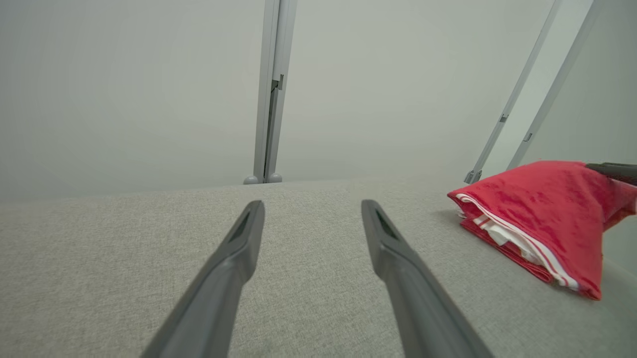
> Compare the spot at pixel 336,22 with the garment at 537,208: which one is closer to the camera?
The garment at 537,208.
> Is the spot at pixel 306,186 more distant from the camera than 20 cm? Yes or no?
Yes.
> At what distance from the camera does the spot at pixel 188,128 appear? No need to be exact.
Around 52 cm.
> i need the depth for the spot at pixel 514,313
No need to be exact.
Around 22 cm.
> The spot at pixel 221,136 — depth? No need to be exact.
Around 57 cm.
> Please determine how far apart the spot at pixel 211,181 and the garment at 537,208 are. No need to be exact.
Around 62 cm.
